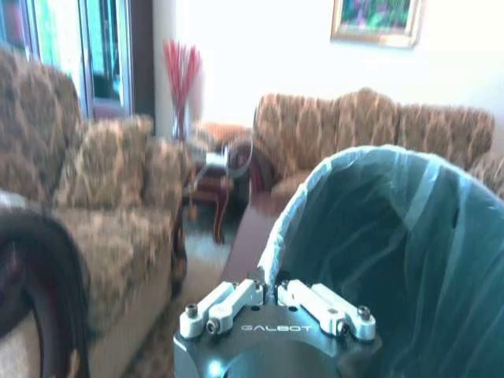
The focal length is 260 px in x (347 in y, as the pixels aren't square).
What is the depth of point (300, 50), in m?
2.553
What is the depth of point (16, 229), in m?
0.565
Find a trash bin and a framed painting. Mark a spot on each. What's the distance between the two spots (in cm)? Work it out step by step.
Trash bin: at (387, 224), depth: about 24.4 cm
Framed painting: at (383, 23), depth: about 242.1 cm
Offset in the image plane: about 161.9 cm
Depth offset = 242.1 - 24.4 = 217.7 cm
Distance = sqrt(offset in the image plane^2 + depth offset^2) = sqrt(161.9^2 + 217.7^2) = 271.3 cm
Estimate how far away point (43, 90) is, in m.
1.268
